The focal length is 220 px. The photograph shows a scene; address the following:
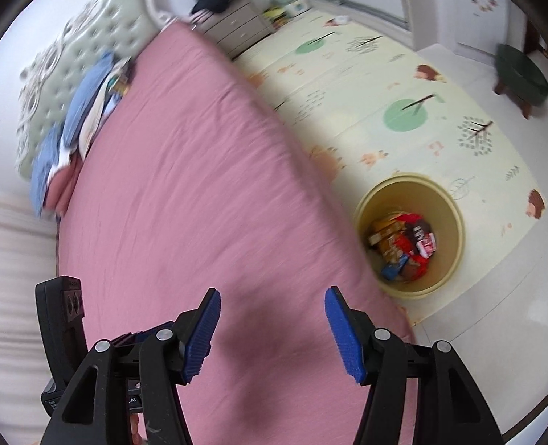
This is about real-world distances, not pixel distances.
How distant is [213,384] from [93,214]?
0.835 metres

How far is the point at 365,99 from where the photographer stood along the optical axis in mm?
793

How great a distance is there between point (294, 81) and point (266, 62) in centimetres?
33.0

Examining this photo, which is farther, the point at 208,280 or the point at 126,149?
the point at 126,149

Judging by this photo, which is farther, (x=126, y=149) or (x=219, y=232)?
(x=126, y=149)

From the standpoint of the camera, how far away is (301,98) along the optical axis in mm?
931

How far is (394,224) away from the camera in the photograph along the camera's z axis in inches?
23.80

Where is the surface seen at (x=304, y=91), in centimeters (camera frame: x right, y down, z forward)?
(14.7, -63.2, 93.4)

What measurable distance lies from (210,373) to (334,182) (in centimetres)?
71.3

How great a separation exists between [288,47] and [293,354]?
59.22 inches

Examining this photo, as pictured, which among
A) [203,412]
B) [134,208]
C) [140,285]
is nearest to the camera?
[203,412]

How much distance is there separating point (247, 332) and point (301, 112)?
36.22 inches

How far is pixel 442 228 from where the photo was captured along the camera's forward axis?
47.8 cm

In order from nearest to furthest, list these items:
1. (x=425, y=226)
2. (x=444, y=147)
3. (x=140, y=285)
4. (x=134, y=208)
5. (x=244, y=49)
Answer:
(x=140, y=285) < (x=134, y=208) < (x=425, y=226) < (x=444, y=147) < (x=244, y=49)

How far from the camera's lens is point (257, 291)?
286 millimetres

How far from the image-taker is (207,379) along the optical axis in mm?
291

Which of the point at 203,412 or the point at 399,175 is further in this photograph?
the point at 399,175

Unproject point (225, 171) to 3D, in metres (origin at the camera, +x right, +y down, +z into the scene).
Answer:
(-0.080, -0.087, 0.360)

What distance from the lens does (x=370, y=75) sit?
0.800 meters

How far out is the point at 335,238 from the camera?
273mm

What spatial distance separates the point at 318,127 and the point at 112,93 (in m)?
1.188

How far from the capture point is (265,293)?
28.0cm

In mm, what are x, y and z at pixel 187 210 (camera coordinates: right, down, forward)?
(-157, -24, 383)
